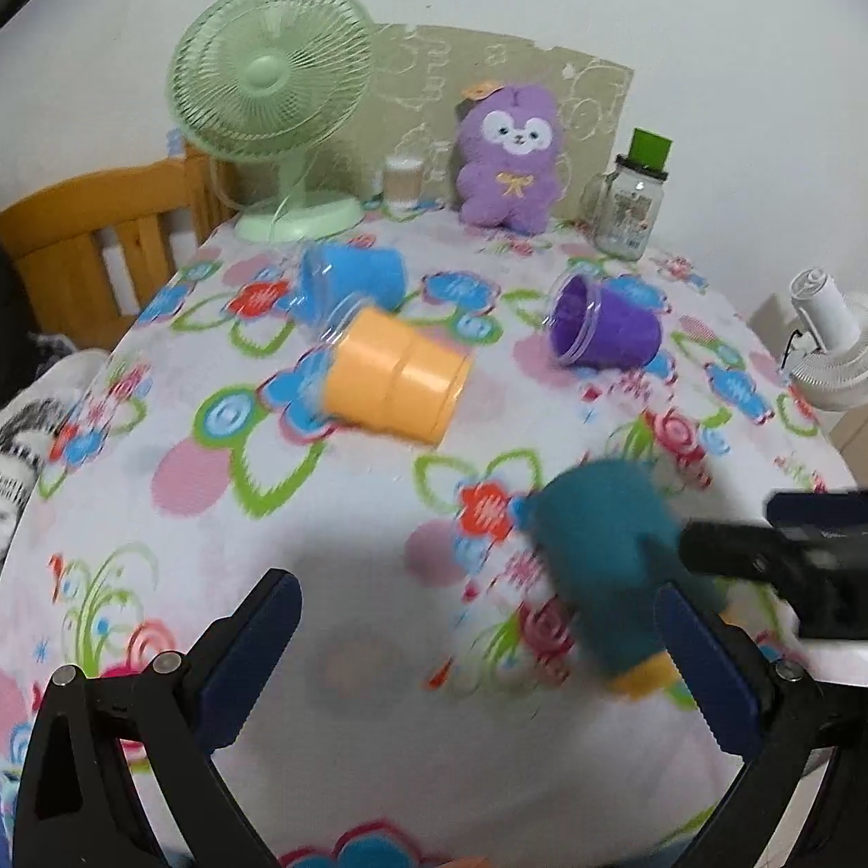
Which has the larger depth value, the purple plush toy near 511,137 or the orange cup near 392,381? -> The purple plush toy is further away.
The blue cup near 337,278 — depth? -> I'd say 27.4 cm.
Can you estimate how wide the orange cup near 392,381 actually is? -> The orange cup near 392,381: about 6.9 cm.
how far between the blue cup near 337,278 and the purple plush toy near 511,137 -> That's roughly 34.6 cm.
